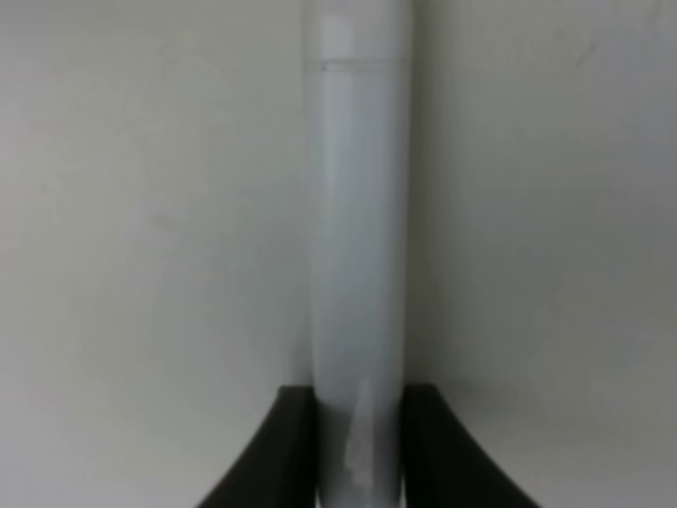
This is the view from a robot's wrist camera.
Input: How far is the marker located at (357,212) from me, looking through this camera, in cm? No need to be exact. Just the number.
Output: 10
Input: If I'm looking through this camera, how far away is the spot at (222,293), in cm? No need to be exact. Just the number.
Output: 13
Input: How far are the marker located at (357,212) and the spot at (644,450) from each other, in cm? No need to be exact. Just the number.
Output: 5
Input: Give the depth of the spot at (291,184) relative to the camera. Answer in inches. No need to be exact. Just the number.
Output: 5
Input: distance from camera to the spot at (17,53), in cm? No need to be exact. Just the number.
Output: 11
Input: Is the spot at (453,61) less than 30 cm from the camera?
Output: Yes.
